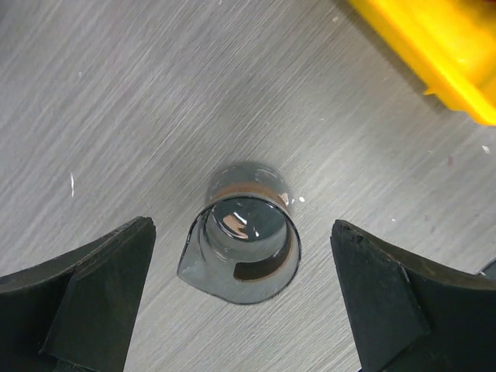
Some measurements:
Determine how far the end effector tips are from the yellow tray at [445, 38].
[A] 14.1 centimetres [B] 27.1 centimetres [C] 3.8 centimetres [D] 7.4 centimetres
[B] 27.1 centimetres
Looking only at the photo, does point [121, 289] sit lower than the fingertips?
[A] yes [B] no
[A] yes
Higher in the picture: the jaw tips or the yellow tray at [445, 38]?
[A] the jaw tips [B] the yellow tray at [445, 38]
[B] the yellow tray at [445, 38]
